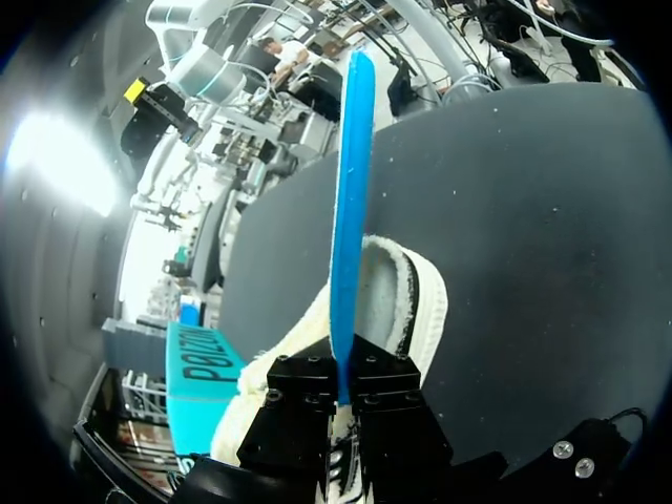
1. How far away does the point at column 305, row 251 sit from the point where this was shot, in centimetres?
29.5 cm
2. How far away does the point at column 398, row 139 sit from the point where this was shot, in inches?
8.7 in
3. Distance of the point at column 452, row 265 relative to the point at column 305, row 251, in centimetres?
19.7 cm
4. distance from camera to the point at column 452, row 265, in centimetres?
14.7 cm
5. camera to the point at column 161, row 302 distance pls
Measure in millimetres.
3807 mm
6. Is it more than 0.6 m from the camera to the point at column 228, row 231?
yes
